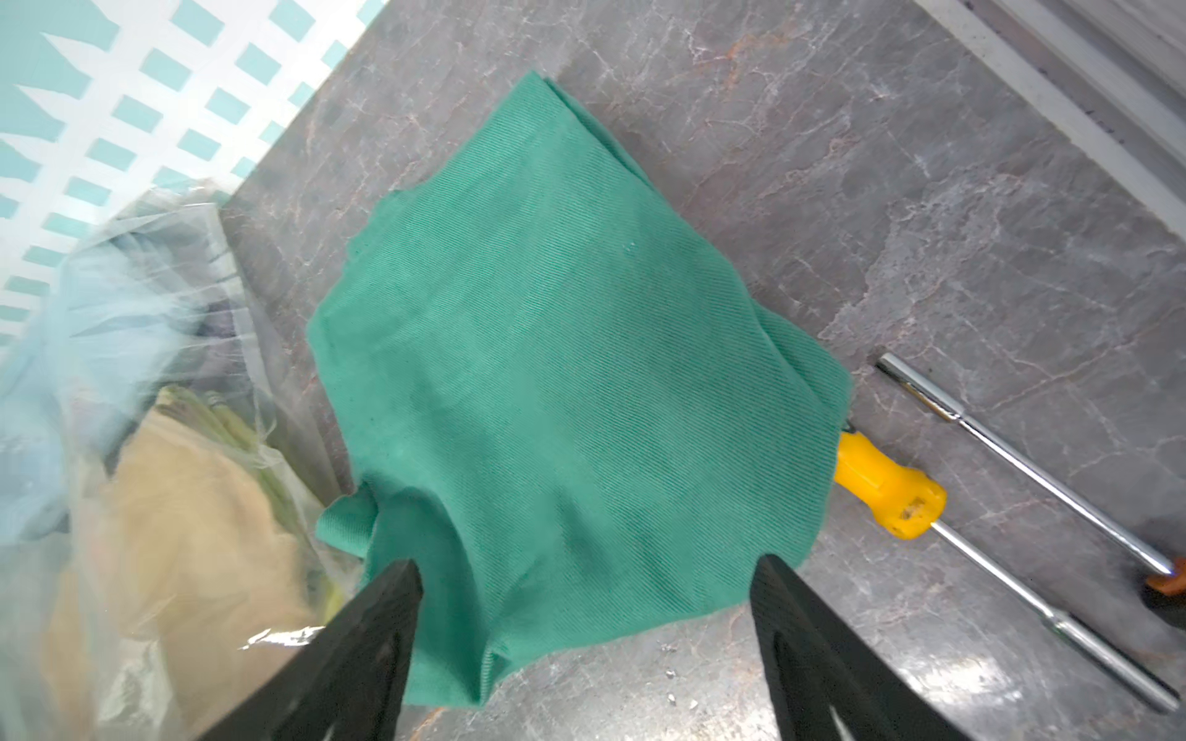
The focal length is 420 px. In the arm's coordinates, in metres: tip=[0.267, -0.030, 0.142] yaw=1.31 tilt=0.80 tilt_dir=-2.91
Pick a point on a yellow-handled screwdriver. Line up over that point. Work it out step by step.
Yellow-handled screwdriver: at (889, 490)
Spot straight below the gripper: (682, 533)
Error right in the image ≈ 0.077 m
Error up in the image ≈ 0.017 m
Image right, in the arm's axes = (cos(yaw), sin(yaw)) = (cos(1.31), sin(1.31)) = (0.258, 0.966)
Image up, in the arm's axes = (-sin(yaw), cos(yaw)) = (-0.966, 0.258)
Move = error right × image right + error up × image up = 0.077 × (0.258, 0.966) + 0.017 × (-0.966, 0.258) = (0.003, 0.079) m
New position = tip + move = (0.267, -0.030) + (0.003, 0.079) = (0.270, 0.049) m
Length of the move = √(0.003² + 0.079²) = 0.079 m
Lined up before moving (within 0.02 m)? 0.079 ≥ 0.02, so no
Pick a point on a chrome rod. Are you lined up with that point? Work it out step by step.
Chrome rod: at (1026, 467)
Spot straight below the gripper: (682, 533)
Error right in the image ≈ 0.125 m
Error up in the image ≈ 0.026 m
Image right, in the arm's axes = (cos(yaw), sin(yaw)) = (cos(1.31), sin(1.31)) = (0.258, 0.966)
Image up, in the arm's axes = (-sin(yaw), cos(yaw)) = (-0.966, 0.258)
Move = error right × image right + error up × image up = 0.125 × (0.258, 0.966) + 0.026 × (-0.966, 0.258) = (0.007, 0.127) m
New position = tip + move = (0.267, -0.030) + (0.007, 0.127) = (0.274, 0.097) m
Length of the move = √(0.007² + 0.127²) = 0.127 m
Lined up (within 0.02 m)? 0.127 ≥ 0.02, so no
